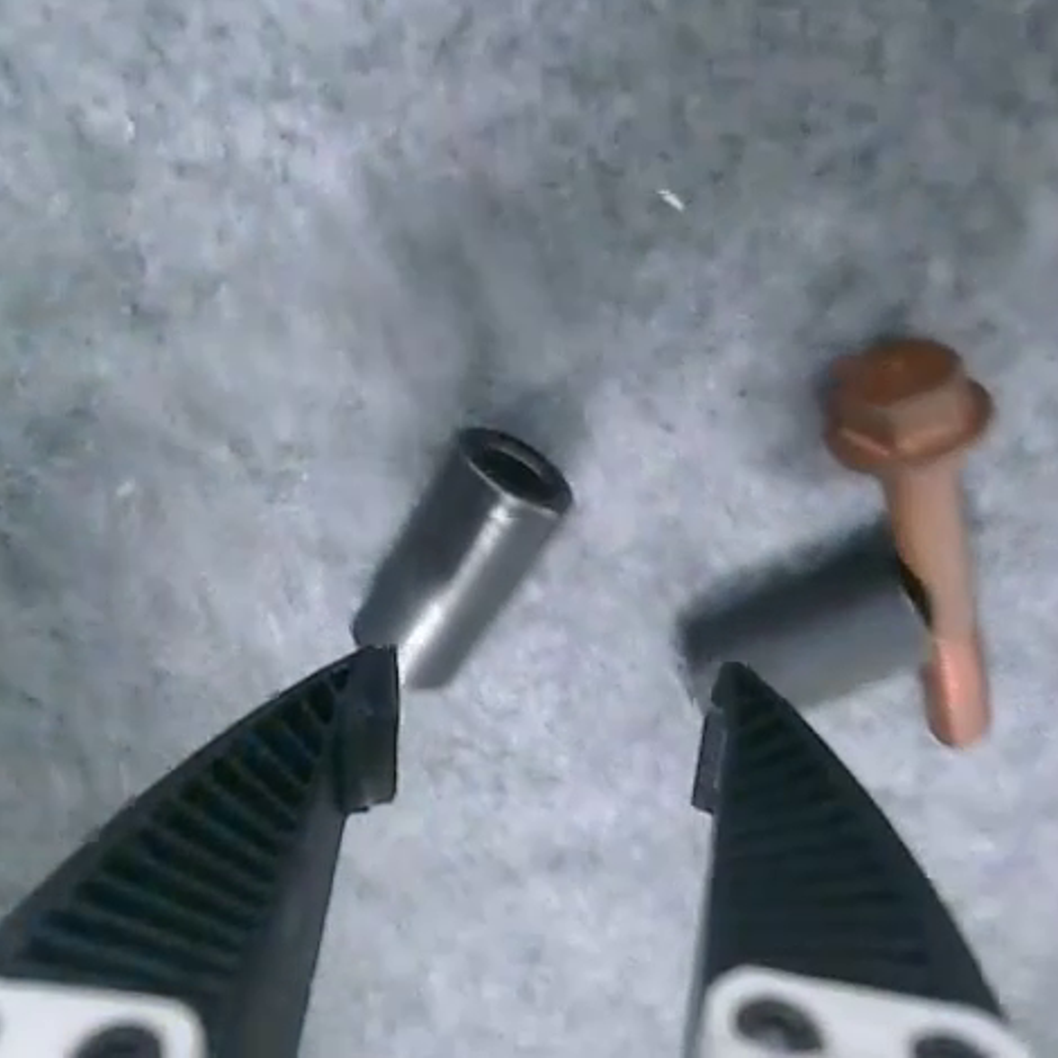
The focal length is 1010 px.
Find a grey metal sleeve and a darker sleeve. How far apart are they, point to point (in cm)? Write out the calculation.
Grey metal sleeve: pixel (464, 554), depth ≈ 13.4 cm
Darker sleeve: pixel (818, 622), depth ≈ 14.6 cm
Gap across the image ≈ 5.2 cm
Depth gap = 14.6 - 13.4 = 1.2 cm
Total distance = sqrt(gap across the image^2 + depth gap^2) = sqrt(5.2^2 + 1.2^2) = 5.3 cm
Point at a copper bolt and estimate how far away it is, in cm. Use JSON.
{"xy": [926, 507], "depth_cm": 13.9}
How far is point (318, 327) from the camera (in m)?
0.133
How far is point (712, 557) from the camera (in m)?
0.155
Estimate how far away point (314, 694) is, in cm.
11.6
